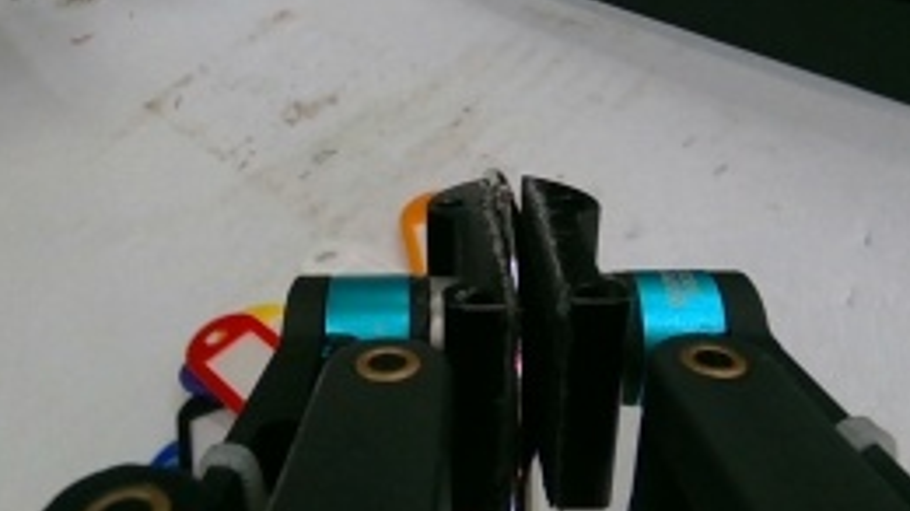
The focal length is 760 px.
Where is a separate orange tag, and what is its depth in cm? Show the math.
Pixel: (229, 348)
Opposite edges: (206, 387), (257, 320)
Apparent span = √((257 − 206)² + (387 − 320)²) = 84 px
True span ≈ 2.2 cm
Depth = focal length × true span / apparent span = 760 × 2.2 / 84 = 19.9 cm
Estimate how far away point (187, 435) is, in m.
0.19
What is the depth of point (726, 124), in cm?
22.0
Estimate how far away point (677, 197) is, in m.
0.21
